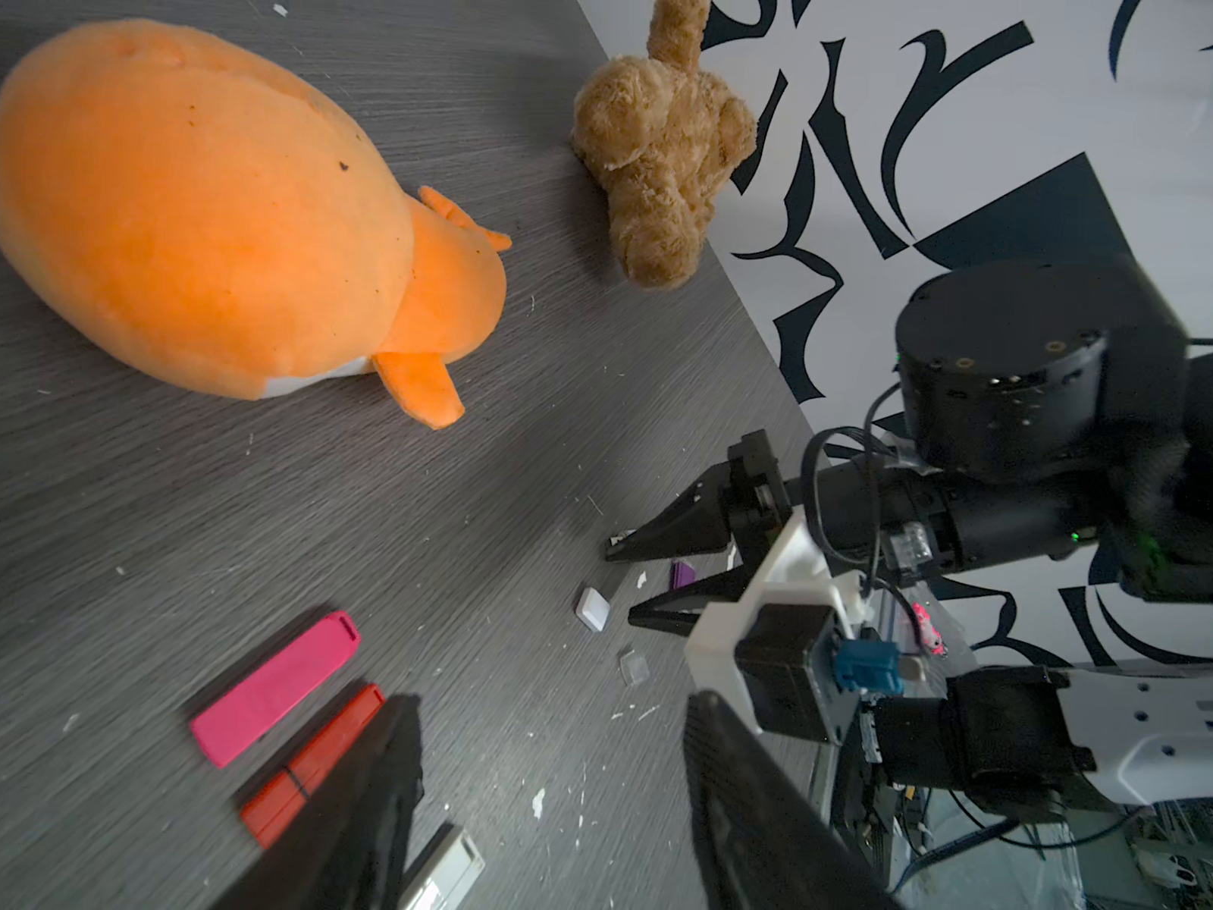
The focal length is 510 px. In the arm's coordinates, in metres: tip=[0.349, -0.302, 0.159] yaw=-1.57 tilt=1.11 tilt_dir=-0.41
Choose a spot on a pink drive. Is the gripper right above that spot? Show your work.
Pink drive: pixel (265, 696)
Where the gripper would land: (312, 730)
Error right in the image: about -0.021 m
Error up in the image: about 0.009 m
Image right, in the arm's axes = (cos(yaw), sin(yaw)) = (cos(-1.57), sin(-1.57)) = (0.001, -1.000)
Image up, in the arm's axes = (-sin(yaw), cos(yaw)) = (1.000, 0.001)
Move = error right * image right + error up * image up = -0.021 * (0.001, -1.000) + 0.009 * (1.000, 0.001) = (0.009, 0.021) m
New position = tip + move = (0.349, -0.302) + (0.009, 0.021) = (0.358, -0.281) m
Distance to move = sqrt(0.009^2 + 0.021^2) = 0.023 m
Lined up (within 0.02 m)? 0.023 >= 0.02, so no
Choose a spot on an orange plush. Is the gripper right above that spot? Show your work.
Orange plush: pixel (205, 216)
Where the gripper would land: (312, 730)
Error right in the image: about -0.080 m
Error up in the image: about 0.114 m
Image right, in the arm's axes = (cos(yaw), sin(yaw)) = (cos(-1.57), sin(-1.57)) = (0.001, -1.000)
Image up, in the arm's axes = (-sin(yaw), cos(yaw)) = (1.000, 0.001)
Move = error right * image right + error up * image up = -0.080 * (0.001, -1.000) + 0.114 * (1.000, 0.001) = (0.114, 0.080) m
New position = tip + move = (0.349, -0.302) + (0.114, 0.080) = (0.463, -0.222) m
Distance to move = sqrt(0.114^2 + 0.080^2) = 0.139 m
Lined up (within 0.02 m)? 0.139 >= 0.02, so no
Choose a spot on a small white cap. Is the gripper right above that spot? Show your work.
Small white cap: pixel (593, 608)
Where the gripper would land: (312, 730)
Error right in the image: about 0.142 m
Error up in the image: about 0.057 m
Image right, in the arm's axes = (cos(yaw), sin(yaw)) = (cos(-1.57), sin(-1.57)) = (0.001, -1.000)
Image up, in the arm's axes = (-sin(yaw), cos(yaw)) = (1.000, 0.001)
Move = error right * image right + error up * image up = 0.142 * (0.001, -1.000) + 0.057 * (1.000, 0.001) = (0.057, -0.142) m
New position = tip + move = (0.349, -0.302) + (0.057, -0.142) = (0.406, -0.444) m
Distance to move = sqrt(0.057^2 + (-0.142)^2) = 0.153 m
Lined up (within 0.02 m)? 0.153 >= 0.02, so no
